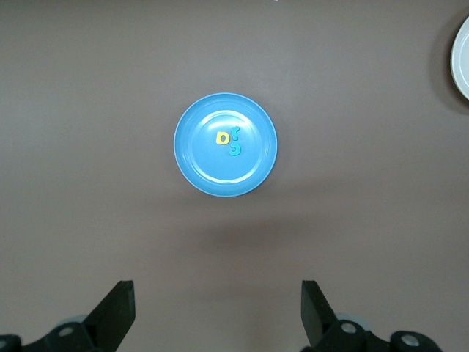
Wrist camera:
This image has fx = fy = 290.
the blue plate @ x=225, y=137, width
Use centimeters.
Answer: 19.8 cm.
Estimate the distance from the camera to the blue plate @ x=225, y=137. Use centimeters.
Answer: 56.0 cm.
